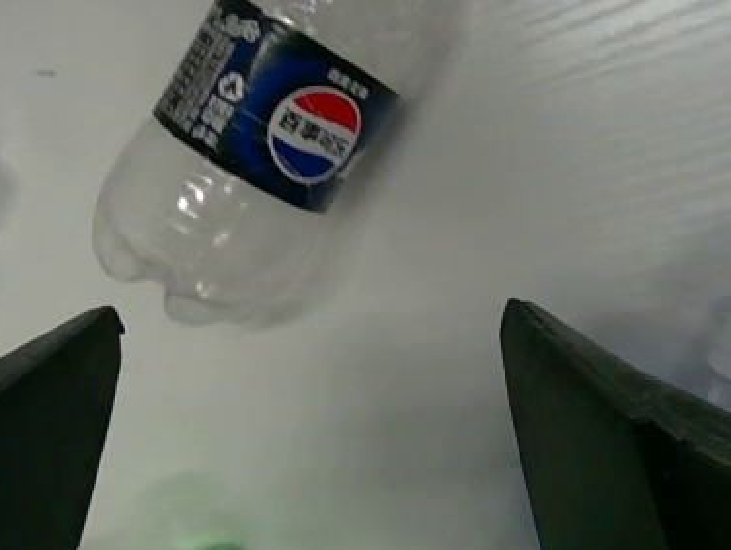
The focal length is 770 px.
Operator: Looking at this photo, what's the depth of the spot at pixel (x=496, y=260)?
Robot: Estimated at 23.3 cm.
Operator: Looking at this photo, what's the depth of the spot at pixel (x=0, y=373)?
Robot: Estimated at 10.7 cm.
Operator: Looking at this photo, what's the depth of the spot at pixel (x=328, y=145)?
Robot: Estimated at 19.9 cm.
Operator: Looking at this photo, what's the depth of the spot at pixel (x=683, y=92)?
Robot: Estimated at 20.7 cm.
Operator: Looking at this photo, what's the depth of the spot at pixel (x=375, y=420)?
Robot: Estimated at 25.6 cm.
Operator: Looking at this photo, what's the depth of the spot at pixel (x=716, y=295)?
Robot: Estimated at 21.2 cm.
